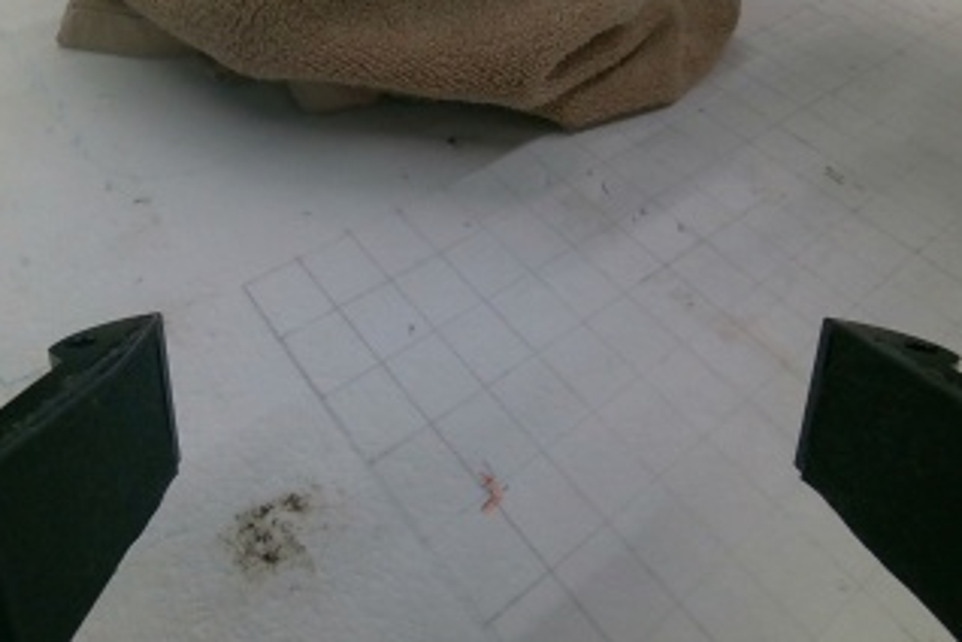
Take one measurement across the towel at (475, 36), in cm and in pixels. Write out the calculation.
Real size ≈ 29.0 cm
Opposite edges: (62, 36), (730, 36)
Size in pixels = 730 - 62 = 668 px
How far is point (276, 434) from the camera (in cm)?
17.5
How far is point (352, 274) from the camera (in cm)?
20.9
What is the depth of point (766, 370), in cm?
19.6
